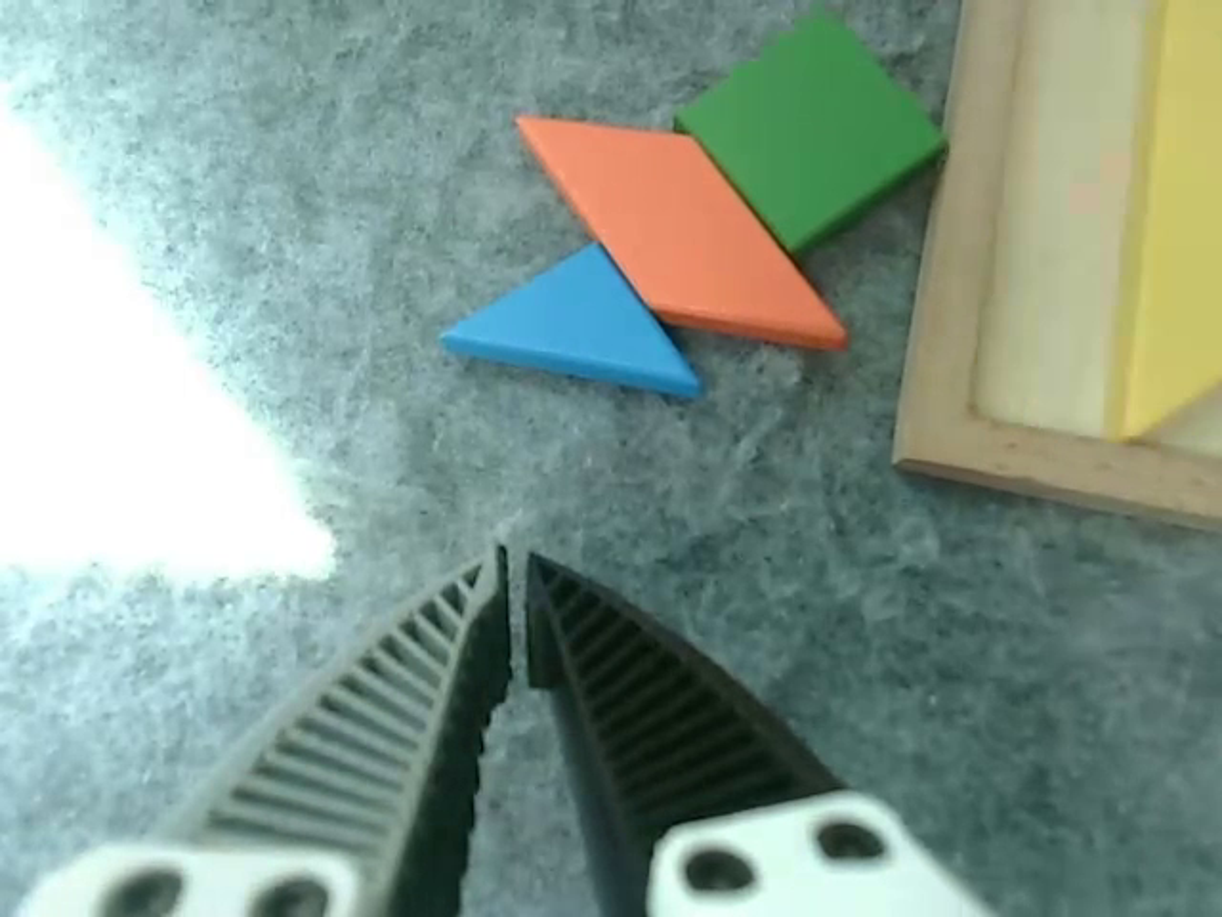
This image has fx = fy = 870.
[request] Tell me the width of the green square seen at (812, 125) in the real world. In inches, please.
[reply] About 1.3 in
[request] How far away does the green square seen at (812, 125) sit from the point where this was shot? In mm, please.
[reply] About 144 mm
